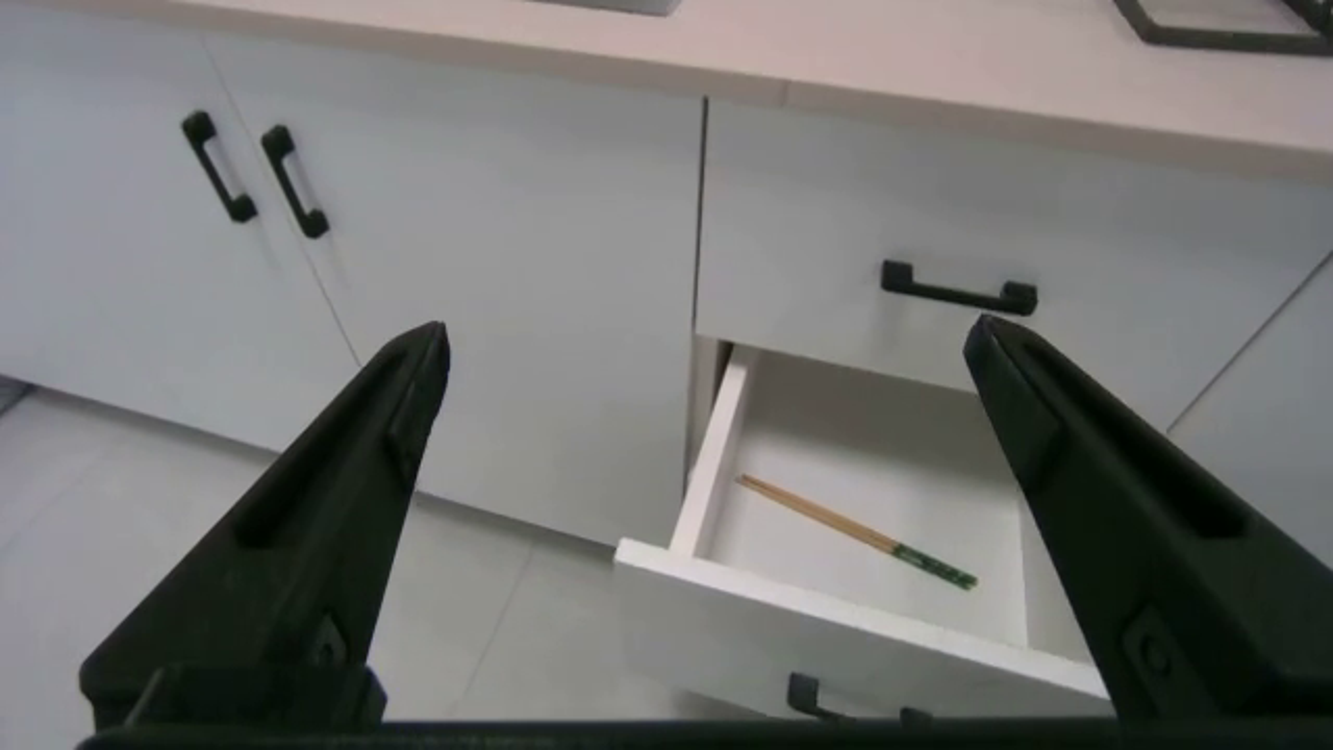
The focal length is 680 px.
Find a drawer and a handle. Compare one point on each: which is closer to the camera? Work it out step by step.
Drawer: at (1163, 253), depth ≈ 42.7 cm
Handle: at (196, 126), depth ≈ 57.0 cm
Depths: 42.7 < 57.0
Closer: drawer
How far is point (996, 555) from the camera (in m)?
0.644
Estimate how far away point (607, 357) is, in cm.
64.1
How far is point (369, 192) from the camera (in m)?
0.579
